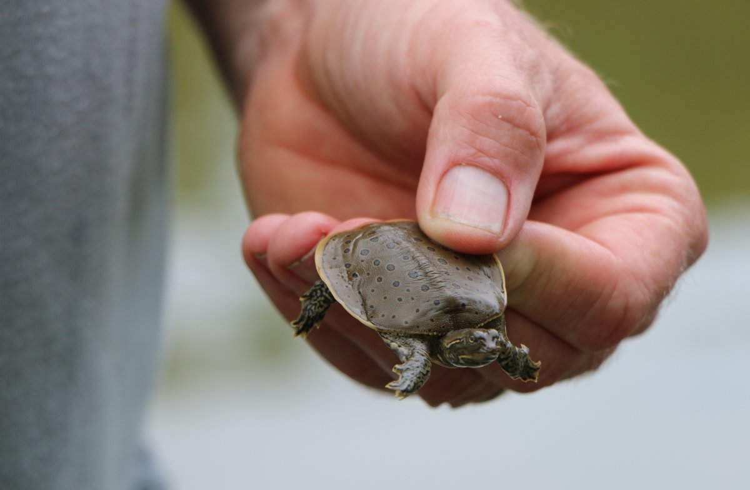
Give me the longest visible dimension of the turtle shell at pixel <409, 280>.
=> 4.0 cm
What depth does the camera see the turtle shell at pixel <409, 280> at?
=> 23.3 cm
